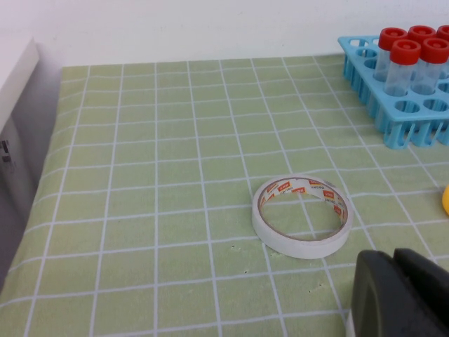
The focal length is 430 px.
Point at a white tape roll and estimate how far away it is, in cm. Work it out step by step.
Pixel: (284, 243)
Opposite edges: (252, 208), (351, 225)
Size in the image = sqrt((351 - 252)^2 + (225 - 208)^2) = 100 px
Physical size ≈ 9.6 cm
Distance = focal length * physical size / size in the image = 430 * 9.6 / 100 = 41.3 cm
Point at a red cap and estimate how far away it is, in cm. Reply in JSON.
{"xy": [405, 50], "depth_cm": 48.2}
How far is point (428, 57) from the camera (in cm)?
49.2
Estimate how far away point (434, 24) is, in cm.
72.5
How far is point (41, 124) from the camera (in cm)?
76.6
